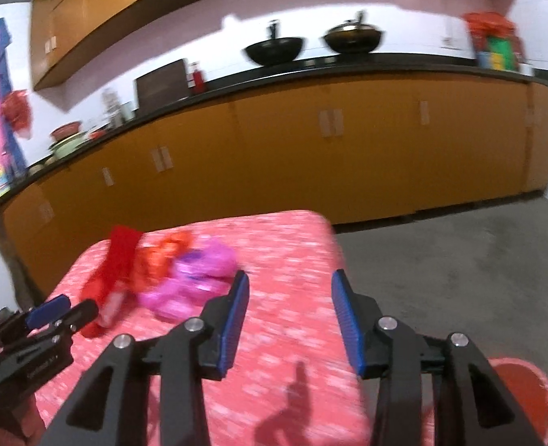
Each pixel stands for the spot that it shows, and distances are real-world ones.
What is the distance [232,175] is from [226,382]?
951 mm

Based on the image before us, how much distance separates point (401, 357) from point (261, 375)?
0.169 meters

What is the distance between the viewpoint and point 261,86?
0.857 m

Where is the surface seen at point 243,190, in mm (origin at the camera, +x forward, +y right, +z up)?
(1091, -136, 146)

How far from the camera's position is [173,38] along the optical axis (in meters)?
1.196

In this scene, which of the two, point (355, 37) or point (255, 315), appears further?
point (355, 37)

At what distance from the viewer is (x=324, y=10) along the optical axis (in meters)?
1.043

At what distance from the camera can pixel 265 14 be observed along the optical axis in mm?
1094

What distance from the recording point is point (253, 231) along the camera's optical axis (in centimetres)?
39.5

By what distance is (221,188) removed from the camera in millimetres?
1096

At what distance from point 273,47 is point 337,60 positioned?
1.003 feet

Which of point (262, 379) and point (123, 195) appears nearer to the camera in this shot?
point (262, 379)

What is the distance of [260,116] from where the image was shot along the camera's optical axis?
92.1 cm

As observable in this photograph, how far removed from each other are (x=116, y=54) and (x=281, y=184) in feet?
5.355

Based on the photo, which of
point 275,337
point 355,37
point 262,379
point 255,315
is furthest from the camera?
point 355,37

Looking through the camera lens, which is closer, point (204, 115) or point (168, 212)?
point (204, 115)

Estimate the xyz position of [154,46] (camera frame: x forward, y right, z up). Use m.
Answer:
(1.223, -0.836, 1.180)

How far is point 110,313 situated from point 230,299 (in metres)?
0.284

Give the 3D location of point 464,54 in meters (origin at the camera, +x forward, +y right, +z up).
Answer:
(0.994, 1.260, 1.138)

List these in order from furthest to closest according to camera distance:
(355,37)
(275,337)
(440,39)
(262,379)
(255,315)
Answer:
1. (440,39)
2. (355,37)
3. (255,315)
4. (275,337)
5. (262,379)

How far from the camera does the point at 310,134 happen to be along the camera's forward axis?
938mm

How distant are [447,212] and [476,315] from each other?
27.04 inches

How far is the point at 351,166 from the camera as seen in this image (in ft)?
3.235
